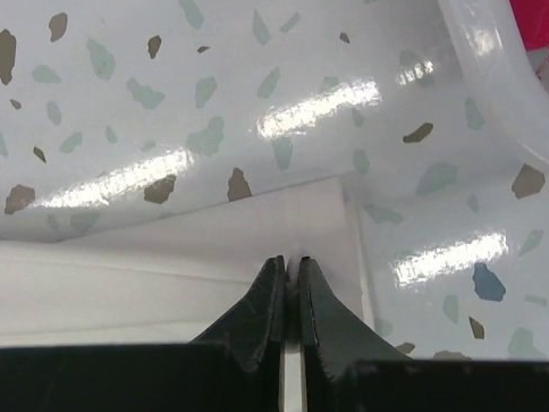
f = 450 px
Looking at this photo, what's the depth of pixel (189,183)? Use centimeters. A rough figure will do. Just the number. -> 22
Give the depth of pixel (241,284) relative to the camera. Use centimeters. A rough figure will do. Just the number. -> 21
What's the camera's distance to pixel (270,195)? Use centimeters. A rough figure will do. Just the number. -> 21
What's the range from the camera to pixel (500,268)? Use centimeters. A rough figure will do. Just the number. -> 20
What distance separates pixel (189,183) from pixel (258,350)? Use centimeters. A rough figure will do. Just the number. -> 15
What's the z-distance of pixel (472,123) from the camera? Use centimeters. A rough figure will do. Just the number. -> 20
